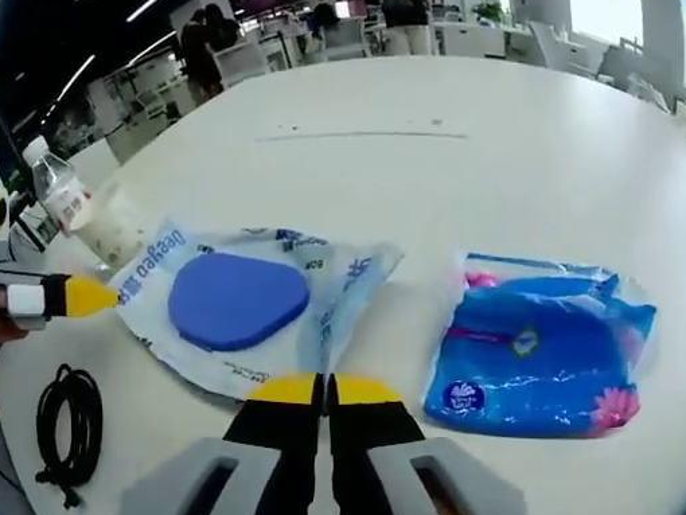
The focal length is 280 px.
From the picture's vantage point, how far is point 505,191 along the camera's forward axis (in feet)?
0.70

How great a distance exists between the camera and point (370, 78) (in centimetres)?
52.6

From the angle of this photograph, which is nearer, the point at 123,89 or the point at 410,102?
the point at 410,102

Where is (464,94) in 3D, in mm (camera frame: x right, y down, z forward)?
(209, -268, 387)

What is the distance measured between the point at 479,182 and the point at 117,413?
34.8 centimetres

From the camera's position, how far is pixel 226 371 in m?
0.14

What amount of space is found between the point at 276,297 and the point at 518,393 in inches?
5.78

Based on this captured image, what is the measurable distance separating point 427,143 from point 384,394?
0.27m

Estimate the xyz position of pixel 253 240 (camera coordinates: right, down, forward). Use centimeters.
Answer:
(-7.1, -1.4, 21.8)

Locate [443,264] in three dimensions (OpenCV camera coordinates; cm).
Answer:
(6.6, 0.5, 17.8)

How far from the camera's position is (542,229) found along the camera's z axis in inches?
7.07

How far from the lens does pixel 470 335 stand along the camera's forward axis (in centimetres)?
12.4

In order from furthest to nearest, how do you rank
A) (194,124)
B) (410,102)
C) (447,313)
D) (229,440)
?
(194,124) > (410,102) > (447,313) > (229,440)

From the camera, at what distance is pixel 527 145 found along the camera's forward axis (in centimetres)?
25.9

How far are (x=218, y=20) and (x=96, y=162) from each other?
1991 mm

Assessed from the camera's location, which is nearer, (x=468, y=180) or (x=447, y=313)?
(x=447, y=313)

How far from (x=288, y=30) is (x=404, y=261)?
3555mm

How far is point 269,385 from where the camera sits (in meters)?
0.10

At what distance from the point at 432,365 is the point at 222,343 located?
11.8cm

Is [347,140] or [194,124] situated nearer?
[347,140]

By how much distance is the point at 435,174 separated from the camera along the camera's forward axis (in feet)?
0.81

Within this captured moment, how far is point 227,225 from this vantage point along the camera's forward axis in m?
0.25

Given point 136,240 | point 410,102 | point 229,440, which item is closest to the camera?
point 229,440
